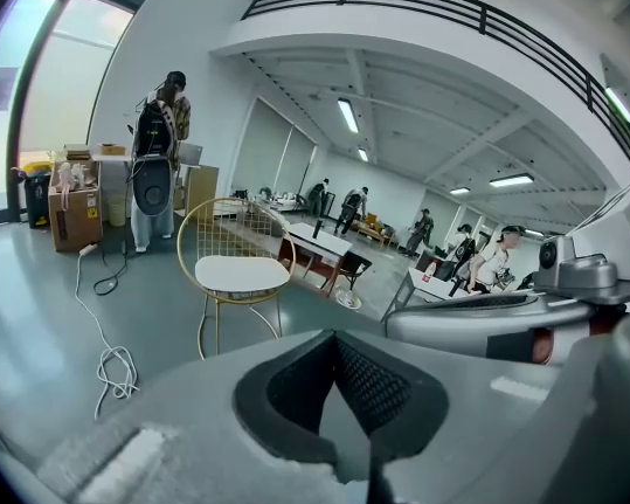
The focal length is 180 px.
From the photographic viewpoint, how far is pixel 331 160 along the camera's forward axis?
5210 mm

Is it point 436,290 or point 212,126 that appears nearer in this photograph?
point 436,290

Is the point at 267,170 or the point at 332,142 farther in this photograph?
the point at 332,142

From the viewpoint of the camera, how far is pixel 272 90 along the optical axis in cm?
268.5

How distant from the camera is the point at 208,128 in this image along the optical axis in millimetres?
2143

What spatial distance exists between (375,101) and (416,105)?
61.5cm

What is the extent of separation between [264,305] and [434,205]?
553.4 cm

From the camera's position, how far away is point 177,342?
2.504ft

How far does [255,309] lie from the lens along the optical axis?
1.180 meters

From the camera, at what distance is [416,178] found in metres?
4.531

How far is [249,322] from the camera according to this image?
1.068 metres

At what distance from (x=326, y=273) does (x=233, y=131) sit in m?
2.875

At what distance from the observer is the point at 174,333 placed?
2.614 ft

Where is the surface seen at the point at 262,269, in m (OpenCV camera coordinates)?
(-0.246, 0.082, 0.815)

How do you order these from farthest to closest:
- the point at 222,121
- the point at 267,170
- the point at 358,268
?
the point at 267,170 → the point at 222,121 → the point at 358,268

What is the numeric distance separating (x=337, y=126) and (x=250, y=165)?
245.3 cm

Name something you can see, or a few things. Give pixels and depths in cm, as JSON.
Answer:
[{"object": "cushion", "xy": [241, 274], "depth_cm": 73.2}]

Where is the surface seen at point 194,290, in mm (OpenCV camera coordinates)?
(-863, 278, 1142)
